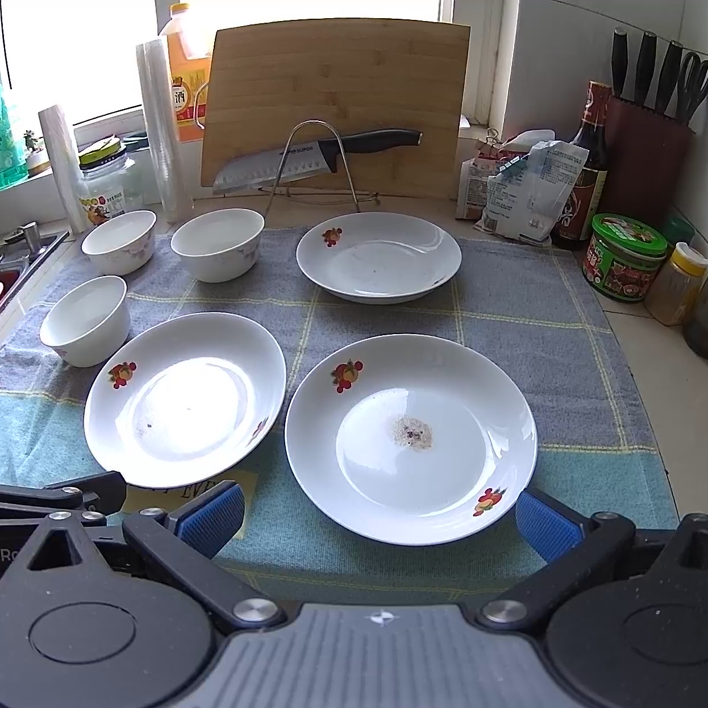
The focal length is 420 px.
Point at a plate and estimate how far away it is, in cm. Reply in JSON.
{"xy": [413, 440], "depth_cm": 31.9}
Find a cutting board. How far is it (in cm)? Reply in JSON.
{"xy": [356, 75], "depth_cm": 42.9}
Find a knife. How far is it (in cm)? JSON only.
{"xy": [315, 157], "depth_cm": 47.9}
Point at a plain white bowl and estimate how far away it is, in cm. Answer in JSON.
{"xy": [198, 240], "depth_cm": 45.7}
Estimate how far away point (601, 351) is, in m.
0.394
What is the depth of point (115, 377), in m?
0.327
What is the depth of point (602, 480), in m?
0.302
